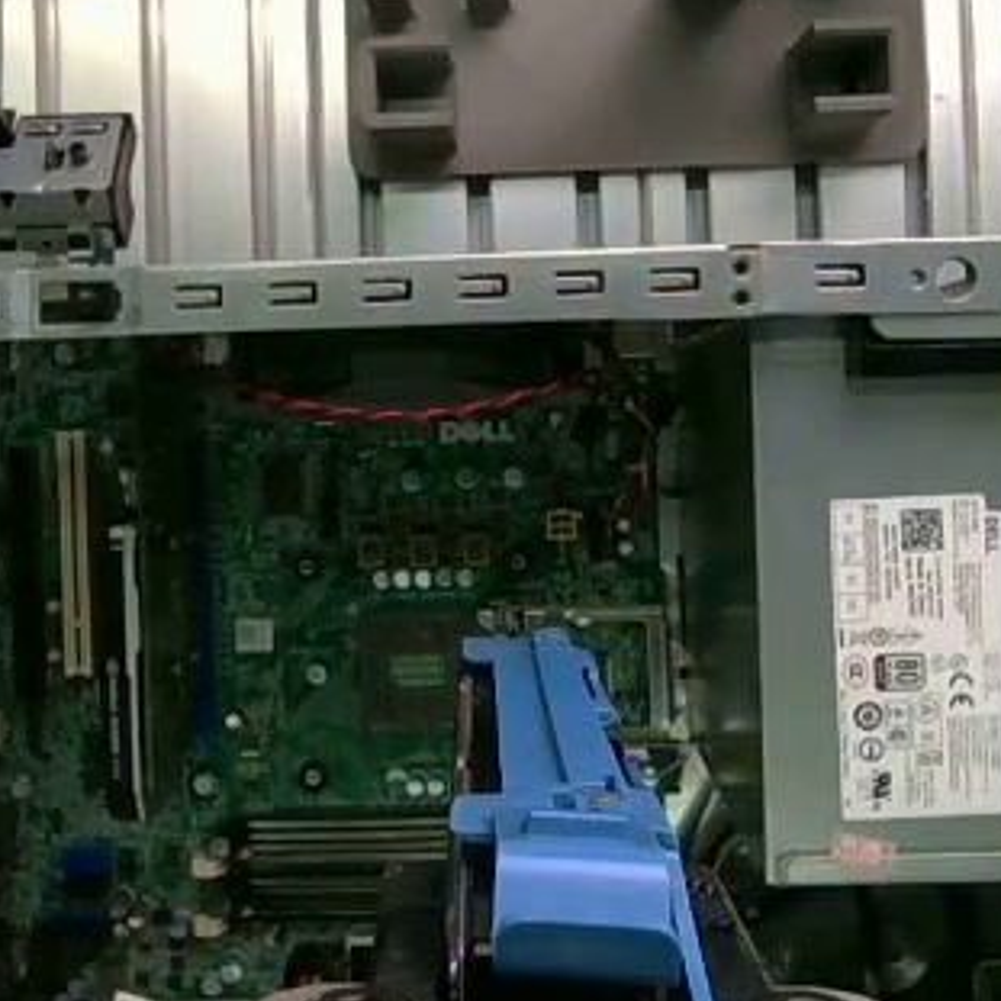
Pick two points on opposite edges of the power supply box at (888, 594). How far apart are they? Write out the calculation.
Physical size ~ 12.2 cm
Edge pixels: (882, 375), (897, 880)
Size in pixels = sqrt((897 - 882)**2 + (880 - 375)**2) = 505 px
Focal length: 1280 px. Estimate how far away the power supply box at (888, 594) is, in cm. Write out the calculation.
Distance from the camera = focal length * physical size / size in pixels = 1280 * 12.2 / 505 = 30.9 cm
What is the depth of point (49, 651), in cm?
44.2
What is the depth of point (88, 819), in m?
0.45
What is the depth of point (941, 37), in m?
0.46
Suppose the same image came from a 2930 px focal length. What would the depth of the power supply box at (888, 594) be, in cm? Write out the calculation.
Distance from the camera = focal length * physical size / size in pixels = 2930 * 12.2 / 505 = 70.8 cm
